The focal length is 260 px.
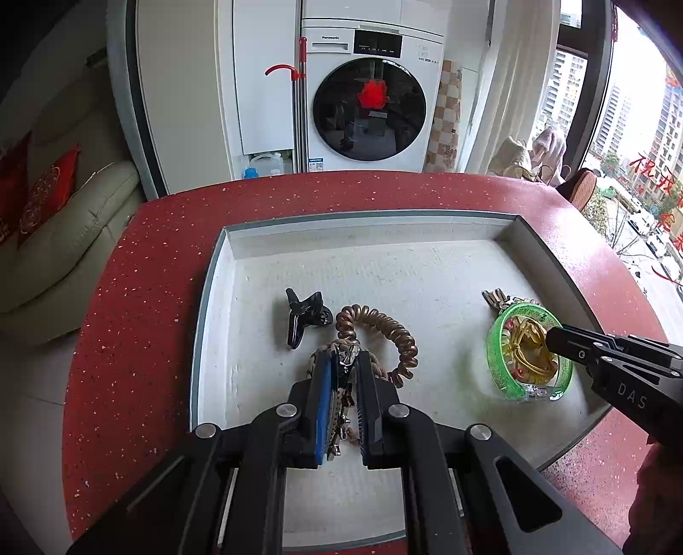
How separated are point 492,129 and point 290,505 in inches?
52.56

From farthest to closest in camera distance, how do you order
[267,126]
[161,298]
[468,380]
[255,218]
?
[267,126] > [255,218] > [161,298] > [468,380]

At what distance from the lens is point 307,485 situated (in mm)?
111

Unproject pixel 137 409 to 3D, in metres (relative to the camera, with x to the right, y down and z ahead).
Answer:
(-0.144, 0.082, 0.127)

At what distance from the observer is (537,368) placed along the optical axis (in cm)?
14.2

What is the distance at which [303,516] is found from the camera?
0.327 feet

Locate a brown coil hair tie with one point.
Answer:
(386, 331)

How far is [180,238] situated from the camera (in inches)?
9.37

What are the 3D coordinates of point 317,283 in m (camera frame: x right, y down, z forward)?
(-0.020, -0.006, 0.199)

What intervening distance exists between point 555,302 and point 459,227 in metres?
0.121

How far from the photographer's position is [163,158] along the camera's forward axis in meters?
0.642

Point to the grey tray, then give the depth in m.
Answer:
(363,219), 0.209 m

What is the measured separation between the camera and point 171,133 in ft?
1.925

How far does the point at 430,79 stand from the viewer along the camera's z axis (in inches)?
32.51

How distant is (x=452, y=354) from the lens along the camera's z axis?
0.535 feet

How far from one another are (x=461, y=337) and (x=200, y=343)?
6.64 inches

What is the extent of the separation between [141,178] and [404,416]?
1055 mm

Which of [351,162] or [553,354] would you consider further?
[351,162]

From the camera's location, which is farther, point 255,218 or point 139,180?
point 139,180

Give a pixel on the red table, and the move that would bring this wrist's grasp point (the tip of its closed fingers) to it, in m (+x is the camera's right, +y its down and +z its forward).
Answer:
(141, 299), offset (-0.183, -0.028, 0.056)
